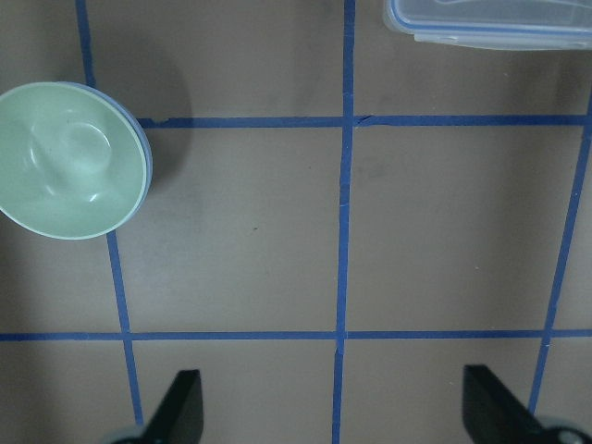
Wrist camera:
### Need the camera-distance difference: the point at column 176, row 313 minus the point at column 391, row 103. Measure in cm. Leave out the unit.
7.3

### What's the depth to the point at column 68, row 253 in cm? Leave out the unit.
46.5

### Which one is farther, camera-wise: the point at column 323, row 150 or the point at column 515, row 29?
point at column 323, row 150

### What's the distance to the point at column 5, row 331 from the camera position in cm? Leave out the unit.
49.4

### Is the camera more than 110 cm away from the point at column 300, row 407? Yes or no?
No.

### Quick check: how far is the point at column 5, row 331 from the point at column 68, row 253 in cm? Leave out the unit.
13.2

